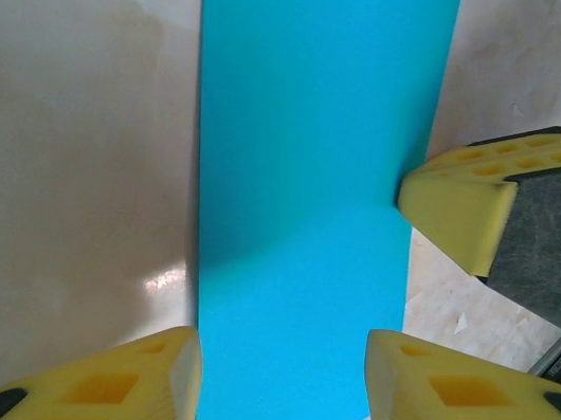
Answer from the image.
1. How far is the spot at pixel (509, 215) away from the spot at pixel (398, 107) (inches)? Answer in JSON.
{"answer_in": 2.0}
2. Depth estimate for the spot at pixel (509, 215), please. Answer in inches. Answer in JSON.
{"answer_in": 4.9}
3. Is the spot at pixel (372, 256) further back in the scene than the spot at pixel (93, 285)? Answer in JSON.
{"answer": true}
